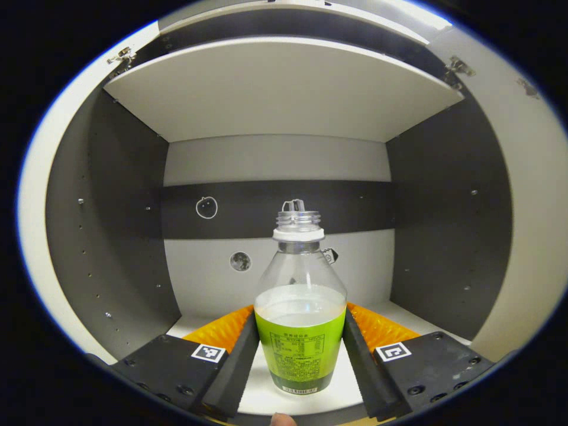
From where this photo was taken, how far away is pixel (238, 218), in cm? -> Roughly 33.3 cm.
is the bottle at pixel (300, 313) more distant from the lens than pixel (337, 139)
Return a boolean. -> False
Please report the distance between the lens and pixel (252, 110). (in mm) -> It's roughly 263 mm from the lens.
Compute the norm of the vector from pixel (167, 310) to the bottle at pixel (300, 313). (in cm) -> 34.3 cm or so.
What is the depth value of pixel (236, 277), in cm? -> 32.6 cm from the camera.
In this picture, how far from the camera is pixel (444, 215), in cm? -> Looks like 22.1 cm.
